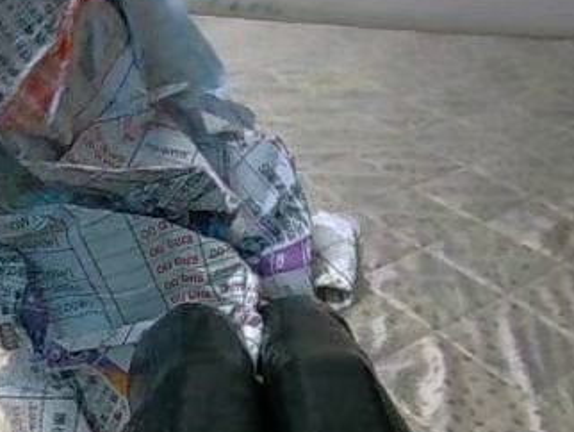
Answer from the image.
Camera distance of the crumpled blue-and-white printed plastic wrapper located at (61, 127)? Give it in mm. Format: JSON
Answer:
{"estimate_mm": 99}
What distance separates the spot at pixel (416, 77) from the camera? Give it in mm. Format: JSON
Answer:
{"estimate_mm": 1137}
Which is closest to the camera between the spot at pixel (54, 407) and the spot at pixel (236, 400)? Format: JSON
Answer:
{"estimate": "spot at pixel (236, 400)"}
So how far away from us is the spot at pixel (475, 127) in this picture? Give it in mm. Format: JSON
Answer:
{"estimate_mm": 1007}
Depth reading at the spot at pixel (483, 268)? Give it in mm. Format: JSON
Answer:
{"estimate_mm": 746}
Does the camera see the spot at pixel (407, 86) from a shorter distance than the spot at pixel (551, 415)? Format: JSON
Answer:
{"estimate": false}
